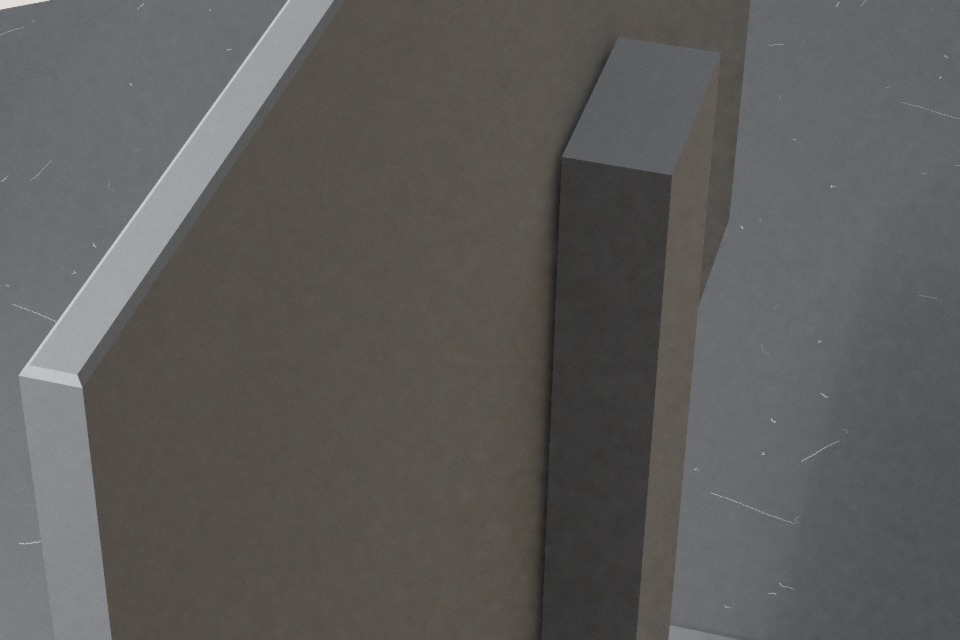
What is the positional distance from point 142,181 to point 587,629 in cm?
46.4

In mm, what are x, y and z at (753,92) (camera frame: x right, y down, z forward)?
(127, -105, 1069)

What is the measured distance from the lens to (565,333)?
0.541 meters

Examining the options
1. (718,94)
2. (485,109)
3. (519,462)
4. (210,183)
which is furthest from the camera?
(718,94)

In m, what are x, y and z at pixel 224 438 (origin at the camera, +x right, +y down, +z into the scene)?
(-0.035, 0.016, 0.319)

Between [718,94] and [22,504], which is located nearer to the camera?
[718,94]

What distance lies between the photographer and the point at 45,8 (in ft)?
3.679

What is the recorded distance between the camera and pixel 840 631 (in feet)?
2.589

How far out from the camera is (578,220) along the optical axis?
521mm

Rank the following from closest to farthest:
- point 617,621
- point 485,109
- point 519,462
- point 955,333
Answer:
point 485,109 → point 519,462 → point 617,621 → point 955,333

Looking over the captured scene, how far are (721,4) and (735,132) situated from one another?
0.103 meters

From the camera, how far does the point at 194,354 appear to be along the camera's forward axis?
11.83 inches

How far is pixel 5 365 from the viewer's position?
0.899 metres

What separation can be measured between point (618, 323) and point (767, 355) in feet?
1.264

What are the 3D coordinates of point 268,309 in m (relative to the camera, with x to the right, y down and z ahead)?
(-0.030, -0.001, 0.328)

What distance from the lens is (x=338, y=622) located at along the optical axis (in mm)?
399

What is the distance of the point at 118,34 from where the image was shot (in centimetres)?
110.3

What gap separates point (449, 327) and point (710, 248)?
388mm

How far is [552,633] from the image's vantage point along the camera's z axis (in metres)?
0.600

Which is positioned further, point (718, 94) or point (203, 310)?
point (718, 94)

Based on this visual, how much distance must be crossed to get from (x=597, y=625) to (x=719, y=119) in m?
0.241

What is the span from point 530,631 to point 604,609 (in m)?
0.020
